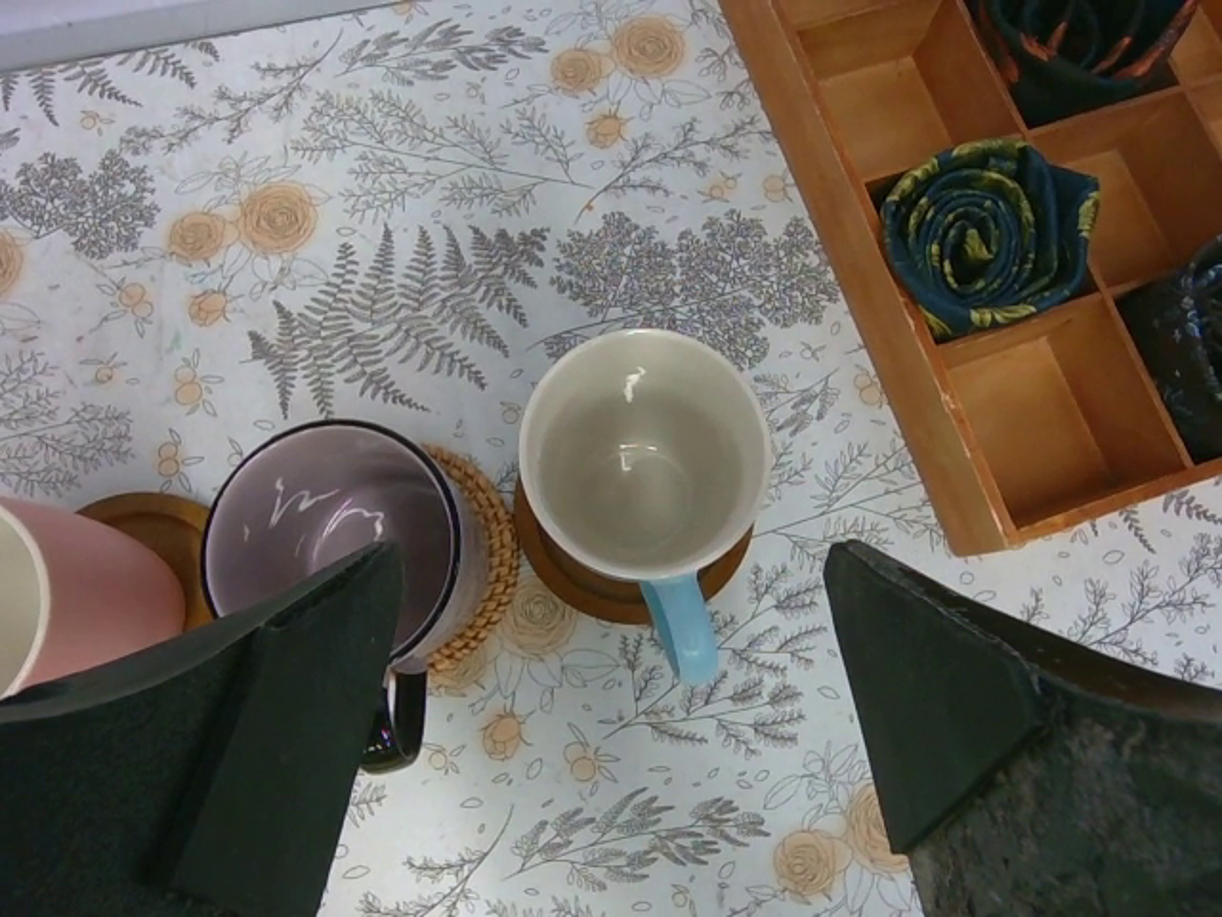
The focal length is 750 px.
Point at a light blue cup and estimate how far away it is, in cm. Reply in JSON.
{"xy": [646, 449], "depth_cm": 34.6}
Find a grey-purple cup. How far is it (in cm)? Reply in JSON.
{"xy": [329, 488], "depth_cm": 30.5}
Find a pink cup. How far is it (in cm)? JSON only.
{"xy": [90, 597], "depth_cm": 24.9}
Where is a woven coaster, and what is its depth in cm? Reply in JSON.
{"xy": [503, 526], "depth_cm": 34.2}
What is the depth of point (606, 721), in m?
0.331
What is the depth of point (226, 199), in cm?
37.8
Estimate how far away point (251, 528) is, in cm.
27.1
